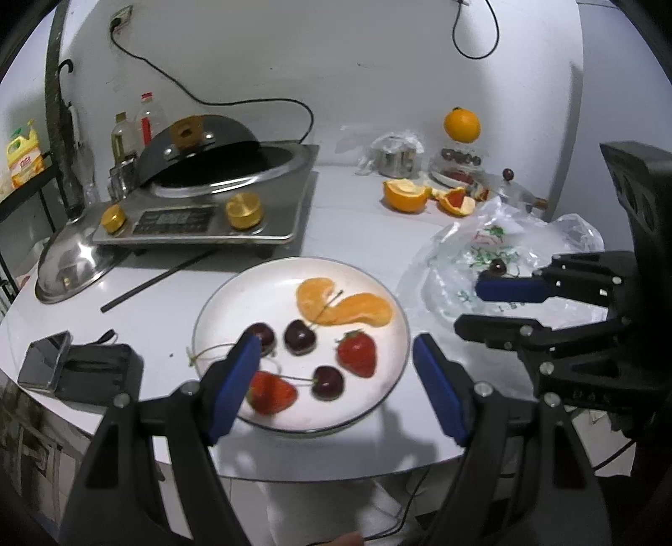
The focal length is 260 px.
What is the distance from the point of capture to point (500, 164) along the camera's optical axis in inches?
27.12

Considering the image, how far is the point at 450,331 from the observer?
243 millimetres

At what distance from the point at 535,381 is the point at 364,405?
11.8 centimetres

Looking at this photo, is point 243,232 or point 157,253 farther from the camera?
point 157,253

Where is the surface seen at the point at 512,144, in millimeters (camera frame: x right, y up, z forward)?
(599, 427, 638)

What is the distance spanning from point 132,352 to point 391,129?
735 mm

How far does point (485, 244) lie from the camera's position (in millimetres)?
342

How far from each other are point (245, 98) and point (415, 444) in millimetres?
761

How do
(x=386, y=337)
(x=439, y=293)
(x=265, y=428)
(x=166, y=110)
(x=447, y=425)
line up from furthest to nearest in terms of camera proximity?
(x=166, y=110)
(x=439, y=293)
(x=386, y=337)
(x=265, y=428)
(x=447, y=425)

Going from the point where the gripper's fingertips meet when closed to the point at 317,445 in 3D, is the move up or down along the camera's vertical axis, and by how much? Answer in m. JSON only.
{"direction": "down", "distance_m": 0.094}

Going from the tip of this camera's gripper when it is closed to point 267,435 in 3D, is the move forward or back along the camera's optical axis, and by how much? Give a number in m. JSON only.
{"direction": "forward", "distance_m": 0.032}

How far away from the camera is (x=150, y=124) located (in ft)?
1.51

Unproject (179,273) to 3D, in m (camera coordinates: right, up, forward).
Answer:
(-0.209, -0.004, 0.303)

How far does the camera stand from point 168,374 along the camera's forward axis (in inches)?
7.52

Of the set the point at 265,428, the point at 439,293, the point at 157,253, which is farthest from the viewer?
the point at 157,253

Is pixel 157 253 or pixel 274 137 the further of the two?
pixel 274 137

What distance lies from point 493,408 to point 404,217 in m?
0.41

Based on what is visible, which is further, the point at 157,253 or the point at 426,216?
the point at 426,216

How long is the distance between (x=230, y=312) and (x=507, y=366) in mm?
285

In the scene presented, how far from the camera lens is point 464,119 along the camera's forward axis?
0.48 metres

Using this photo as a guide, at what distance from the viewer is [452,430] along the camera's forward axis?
0.07m

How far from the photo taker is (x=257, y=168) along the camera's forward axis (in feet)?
1.17

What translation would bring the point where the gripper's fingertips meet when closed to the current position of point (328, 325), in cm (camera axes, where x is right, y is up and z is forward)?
(-0.6, -1.7, 10.8)

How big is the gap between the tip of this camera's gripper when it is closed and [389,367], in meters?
0.09

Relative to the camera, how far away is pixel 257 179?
13.26 inches

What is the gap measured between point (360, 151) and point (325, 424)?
0.68 meters

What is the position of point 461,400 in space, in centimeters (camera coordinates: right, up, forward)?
(4.1, -4.1, 6.8)
